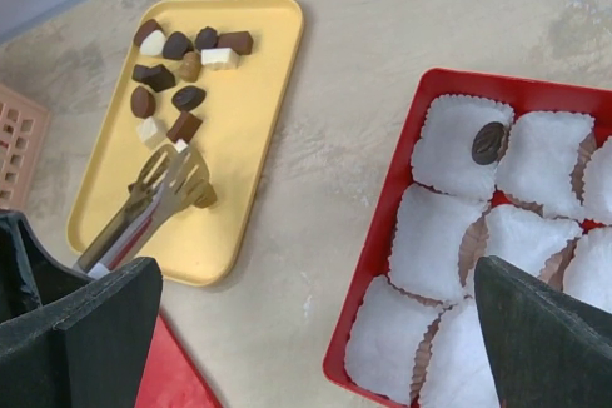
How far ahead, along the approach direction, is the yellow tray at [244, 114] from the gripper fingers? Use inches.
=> 13.3
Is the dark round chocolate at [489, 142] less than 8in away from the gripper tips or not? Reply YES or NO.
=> NO
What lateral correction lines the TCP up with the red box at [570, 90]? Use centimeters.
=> 17.8 right
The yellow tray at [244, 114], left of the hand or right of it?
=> left
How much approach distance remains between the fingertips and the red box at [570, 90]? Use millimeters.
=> 225
